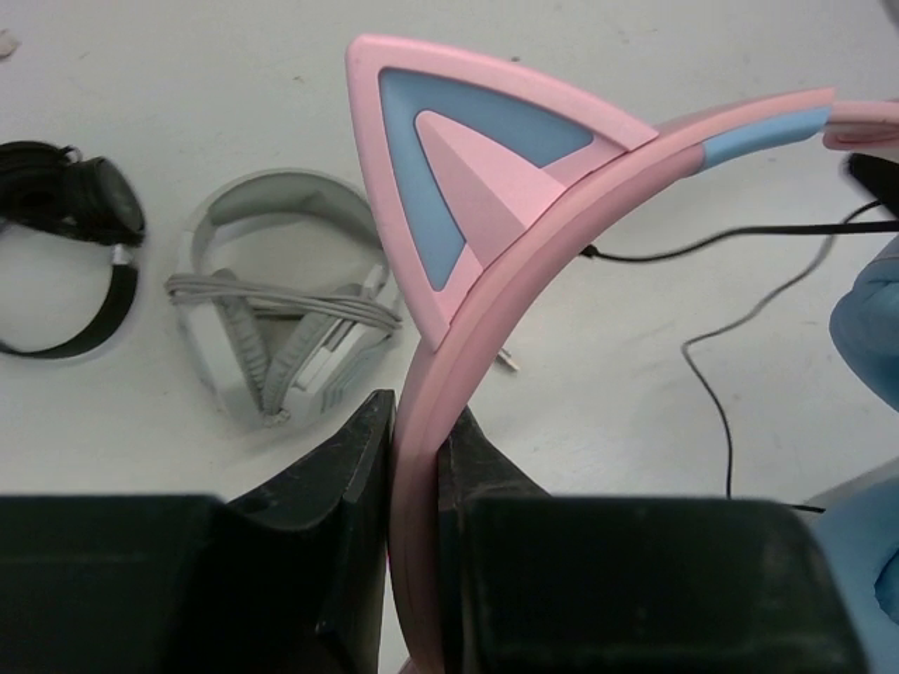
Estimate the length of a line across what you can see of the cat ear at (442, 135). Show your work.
Real size ≈ 4.1 cm
Edges: (353, 42), (530, 225)
Size in the image = √((530 − 353)² + (225 − 42)²) = 255 px
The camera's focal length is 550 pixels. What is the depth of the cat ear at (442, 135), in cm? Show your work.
Distance from the camera = focal length × real size ÷ size in the image = 550 × 4.1 ÷ 255 = 8.8 cm
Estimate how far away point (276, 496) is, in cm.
7.8
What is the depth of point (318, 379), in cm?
37.9
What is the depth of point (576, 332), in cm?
49.5
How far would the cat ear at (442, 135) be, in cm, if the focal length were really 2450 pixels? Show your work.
Distance from the camera = focal length × real size ÷ size in the image = 2450 × 4.1 ÷ 255 = 39.4 cm
